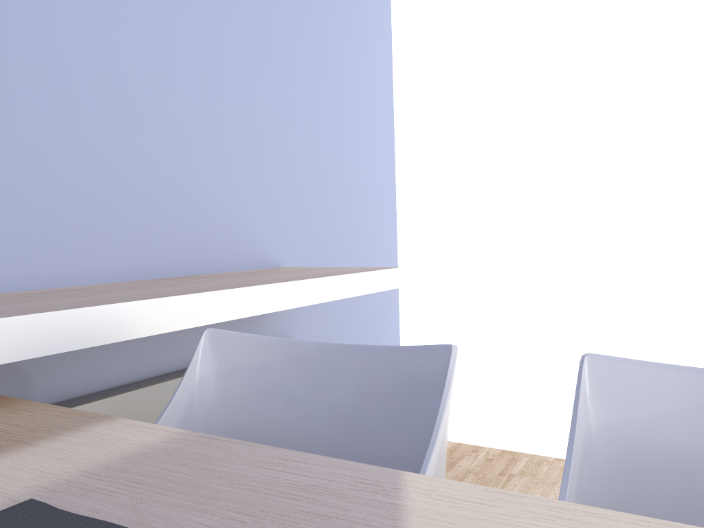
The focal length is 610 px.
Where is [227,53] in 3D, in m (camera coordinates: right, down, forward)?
(-0.38, -0.64, 1.86)

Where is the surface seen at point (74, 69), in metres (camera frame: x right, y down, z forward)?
(-0.64, -0.45, 1.42)

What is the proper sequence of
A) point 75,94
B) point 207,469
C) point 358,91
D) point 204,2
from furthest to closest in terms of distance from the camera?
point 358,91 → point 204,2 → point 75,94 → point 207,469

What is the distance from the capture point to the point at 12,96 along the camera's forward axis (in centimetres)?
129

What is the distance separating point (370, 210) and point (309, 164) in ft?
1.57

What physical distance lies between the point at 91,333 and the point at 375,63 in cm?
206

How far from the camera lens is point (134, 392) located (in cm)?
146

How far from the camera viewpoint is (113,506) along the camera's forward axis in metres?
0.50

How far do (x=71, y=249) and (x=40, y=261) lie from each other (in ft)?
0.26

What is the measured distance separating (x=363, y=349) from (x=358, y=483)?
0.38 meters

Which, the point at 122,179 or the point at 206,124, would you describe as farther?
the point at 206,124

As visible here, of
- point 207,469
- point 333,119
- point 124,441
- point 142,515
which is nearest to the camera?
point 142,515

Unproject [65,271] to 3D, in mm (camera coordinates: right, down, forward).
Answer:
(-655, 17, 1395)

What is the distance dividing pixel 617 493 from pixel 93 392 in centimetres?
120

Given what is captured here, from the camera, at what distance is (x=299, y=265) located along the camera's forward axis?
7.14ft

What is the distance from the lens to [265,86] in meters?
2.02

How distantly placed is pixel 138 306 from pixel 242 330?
0.92 metres

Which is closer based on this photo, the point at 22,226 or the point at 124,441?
the point at 124,441

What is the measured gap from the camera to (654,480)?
671mm

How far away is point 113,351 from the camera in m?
1.50

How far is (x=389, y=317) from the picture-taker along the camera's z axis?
277 cm

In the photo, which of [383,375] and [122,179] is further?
[122,179]

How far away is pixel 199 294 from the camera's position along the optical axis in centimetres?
112
